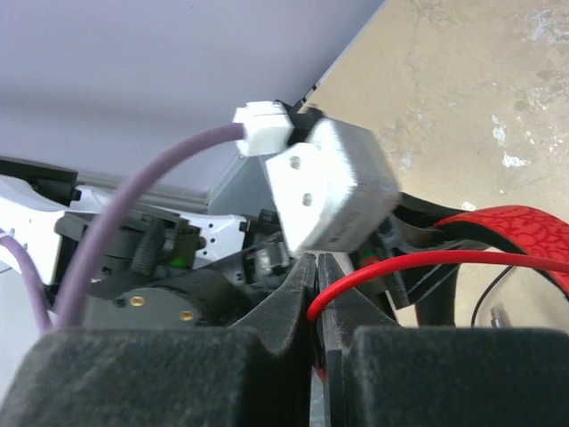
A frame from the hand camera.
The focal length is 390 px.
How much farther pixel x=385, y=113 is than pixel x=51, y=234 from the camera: 27.8 centimeters.
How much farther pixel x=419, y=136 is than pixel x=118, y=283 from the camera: 30.3 centimeters.
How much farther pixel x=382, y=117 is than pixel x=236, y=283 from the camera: 32.8 centimeters.
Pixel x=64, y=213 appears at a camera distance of 26.5 centimeters.
